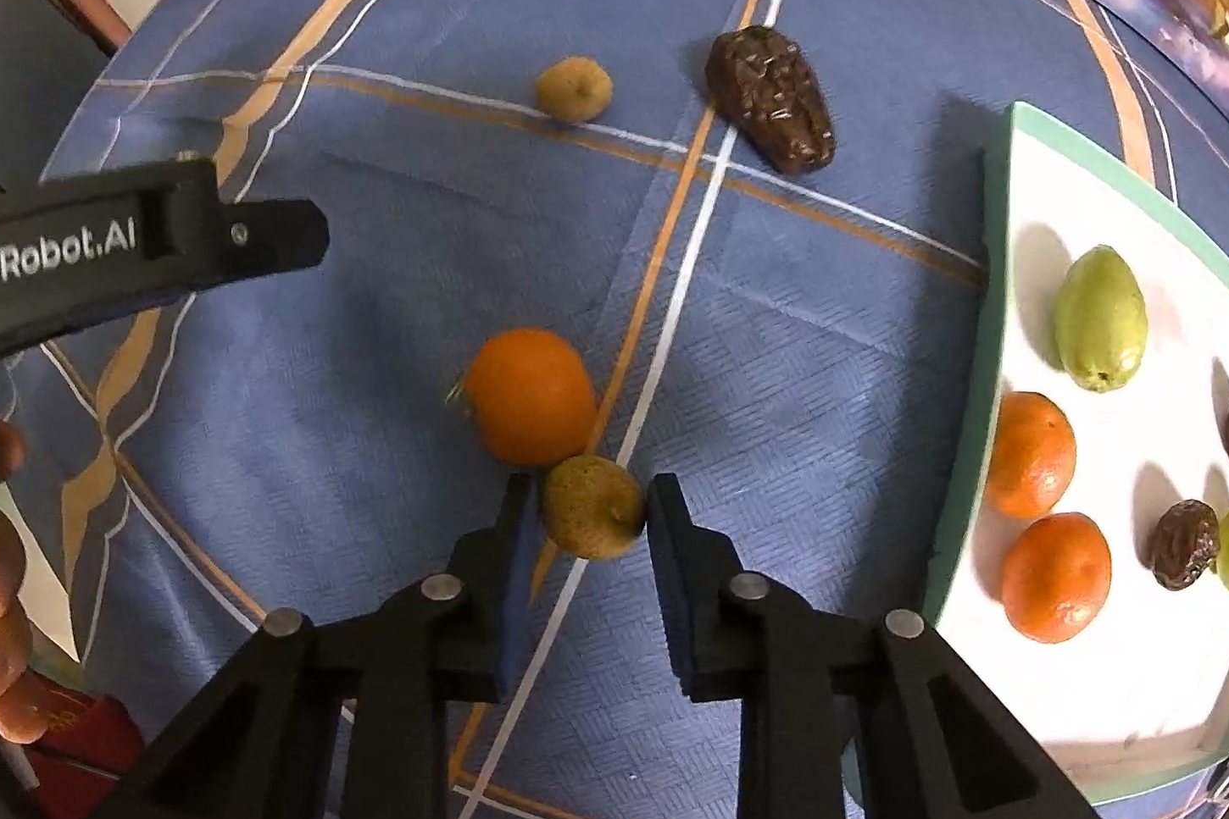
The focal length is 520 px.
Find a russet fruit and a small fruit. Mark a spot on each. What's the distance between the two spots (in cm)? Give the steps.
Russet fruit: pixel (593, 506), depth ≈ 11.6 cm
Small fruit: pixel (575, 89), depth ≈ 16.3 cm
Gap across the image ≈ 12.7 cm
Depth gap = 16.3 - 11.6 = 4.7 cm
Total distance = √(gap across the image² + depth gap²) = √(12.7² + 4.7²) = 13.5 cm
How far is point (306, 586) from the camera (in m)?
0.14
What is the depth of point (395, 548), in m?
0.14
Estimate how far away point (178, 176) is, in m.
0.06
